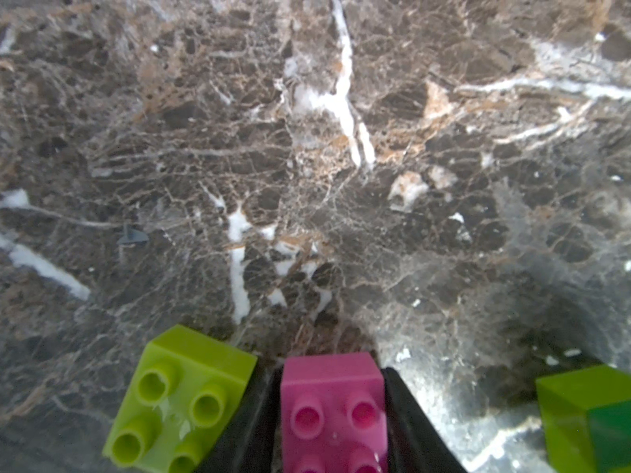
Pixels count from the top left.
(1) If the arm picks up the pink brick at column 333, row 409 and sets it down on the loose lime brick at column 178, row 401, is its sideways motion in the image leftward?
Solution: yes
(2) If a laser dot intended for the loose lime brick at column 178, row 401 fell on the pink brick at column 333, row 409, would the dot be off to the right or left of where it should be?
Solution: right
